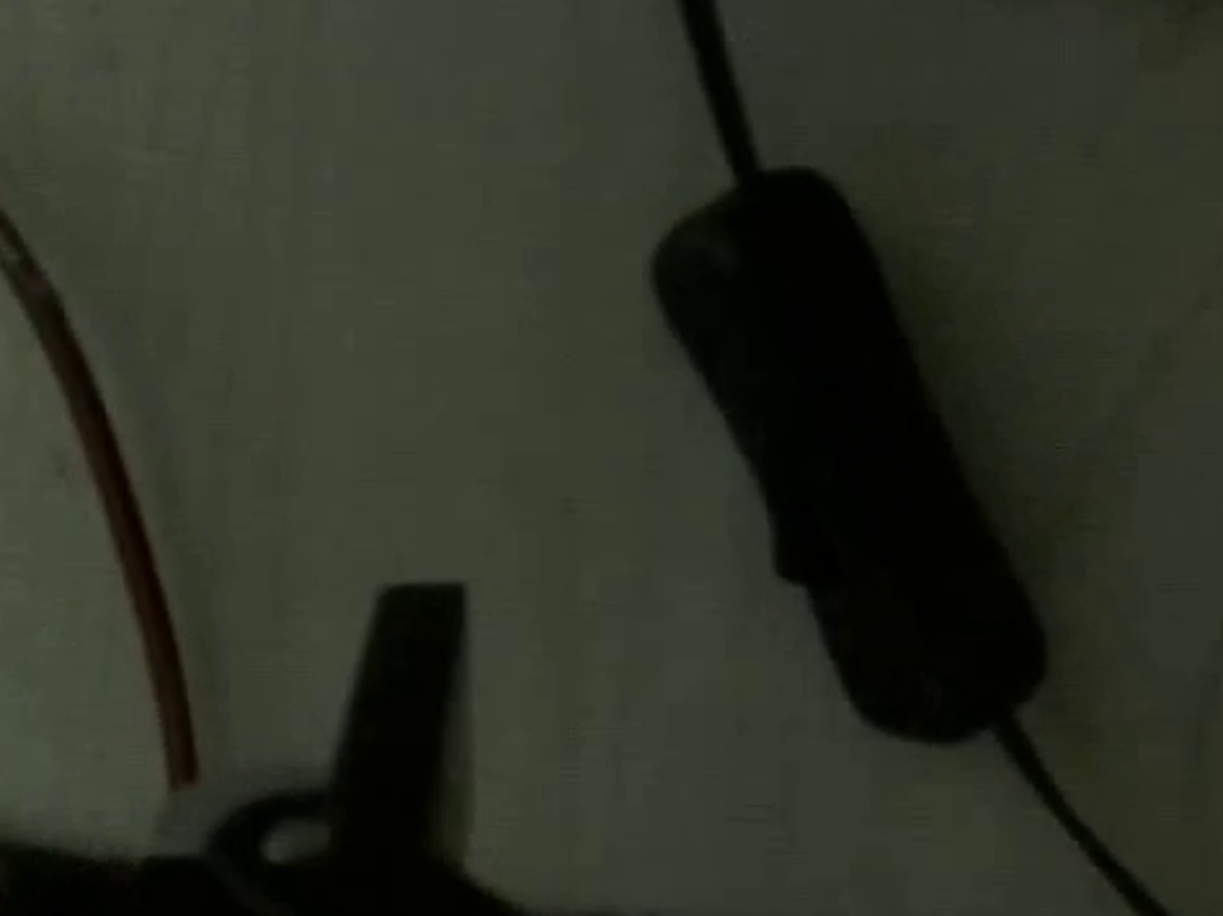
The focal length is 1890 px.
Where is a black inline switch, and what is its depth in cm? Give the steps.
Location: (775, 295)
Edges: (728, 194), (970, 733)
Apparent span = sqrt((970 - 728)^2 + (733 - 194)^2) = 591 px
Actual span: about 5.8 cm
Depth = focal length * actual span / apparent span = 1890 * 5.8 / 591 = 18.5 cm
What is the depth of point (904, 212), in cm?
19.8
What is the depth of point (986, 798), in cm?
20.5
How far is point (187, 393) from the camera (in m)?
0.194
